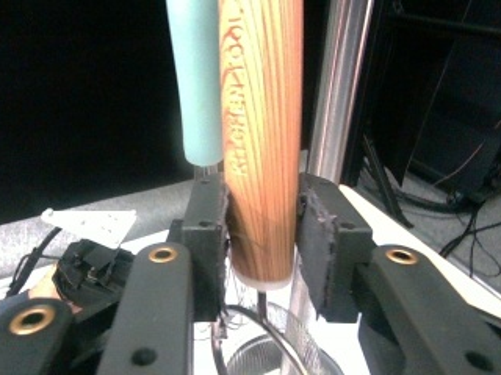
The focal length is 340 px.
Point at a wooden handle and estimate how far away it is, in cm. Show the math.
Location: (260, 141)
Endpoints: (223, 145), (299, 145)
Size in pixels = 299 - 223 = 76 px
Actual size ~ 2.1 cm
Depth = focal length * actual size / size in pixels = 340 * 2.1 / 76 = 9.4 cm
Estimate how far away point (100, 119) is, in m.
1.185
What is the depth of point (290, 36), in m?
0.084
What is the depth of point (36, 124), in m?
1.102
